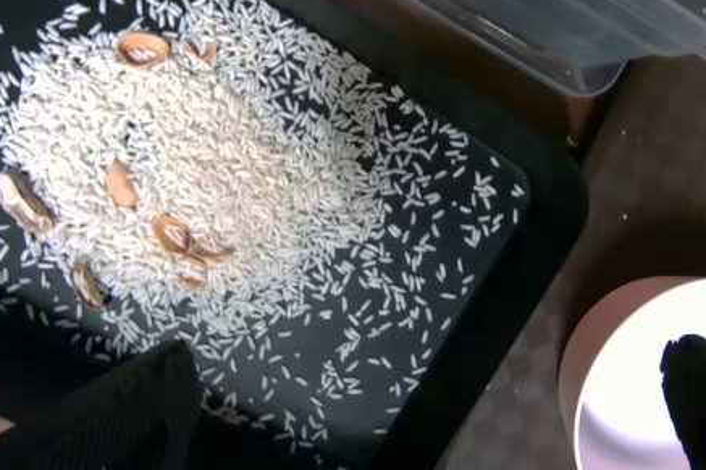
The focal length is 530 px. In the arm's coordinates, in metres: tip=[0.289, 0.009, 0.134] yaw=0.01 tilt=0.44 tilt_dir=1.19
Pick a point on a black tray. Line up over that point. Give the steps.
Black tray: pixel (428, 414)
Where the gripper would land: (368, 239)
Error right in the picture ≈ 0.026 m
Error up in the picture ≈ -0.079 m
Picture right, in the arm's axes = (cos(yaw), sin(yaw)) = (cos(0.01), sin(0.01)) = (1.000, 0.010)
Picture up, in the arm's axes = (-sin(yaw), cos(yaw)) = (-0.010, 1.000)
Move = error right * picture right + error up * picture up = 0.026 * (1.000, 0.010) + (-0.079) * (-0.010, 1.000) = (0.027, -0.079) m
Goal = tip + move = (0.289, 0.009) + (0.027, -0.079) = (0.316, -0.070) m
Length of the move = sqrt(0.027^2 + (-0.079)^2) = 0.083 m
Lined up before the move (within 0.02 m)? 0.083 >= 0.02, so no
